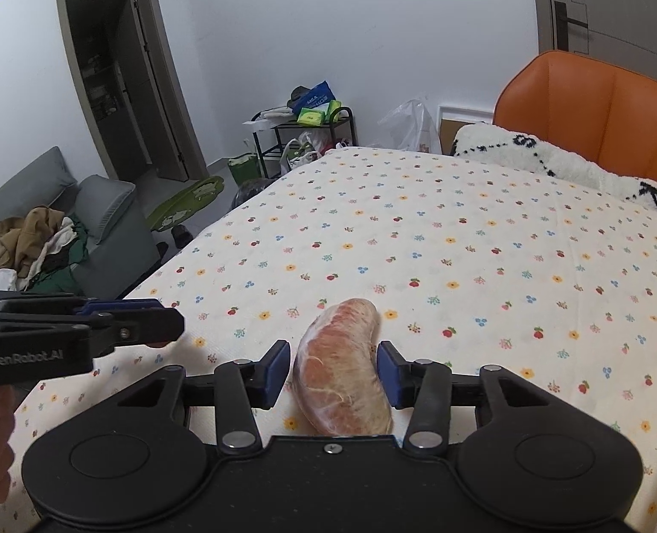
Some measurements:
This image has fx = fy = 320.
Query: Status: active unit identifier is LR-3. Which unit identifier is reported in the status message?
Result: The reported unit identifier is LR-3.
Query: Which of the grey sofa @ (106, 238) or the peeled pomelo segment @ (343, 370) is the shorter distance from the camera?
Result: peeled pomelo segment
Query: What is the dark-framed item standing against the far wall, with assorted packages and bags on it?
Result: It is a small rack or cart with a dark frame.
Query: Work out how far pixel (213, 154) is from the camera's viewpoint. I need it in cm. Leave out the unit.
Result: 249.4
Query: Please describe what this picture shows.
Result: The picture shows a black gripper with blue-tipped jaws around a peeled citrus segment on a table covered with a floral-patterned cloth, with an orange chair, a grey sofa and an open doorway in the background.
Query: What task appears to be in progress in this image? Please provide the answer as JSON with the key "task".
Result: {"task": "grasping a peeled citrus segment with a two-jaw gripper"}
